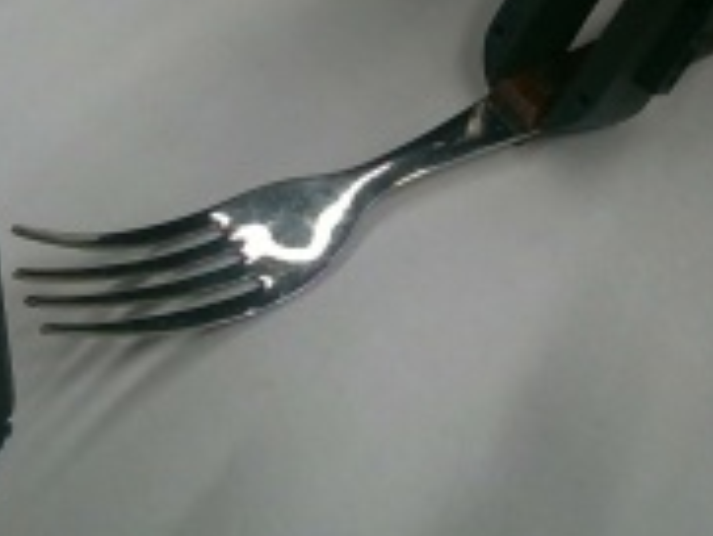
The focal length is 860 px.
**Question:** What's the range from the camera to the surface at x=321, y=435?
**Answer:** ~14.2 cm

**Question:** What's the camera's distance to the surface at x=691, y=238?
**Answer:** ~17.7 cm

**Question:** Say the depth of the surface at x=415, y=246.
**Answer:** ~16.6 cm

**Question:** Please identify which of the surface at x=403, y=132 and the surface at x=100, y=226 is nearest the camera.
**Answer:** the surface at x=100, y=226

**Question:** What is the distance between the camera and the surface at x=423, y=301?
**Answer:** ~15.9 cm

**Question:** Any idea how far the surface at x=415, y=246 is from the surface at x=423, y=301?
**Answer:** ~1.3 cm

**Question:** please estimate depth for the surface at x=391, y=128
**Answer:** ~18.3 cm

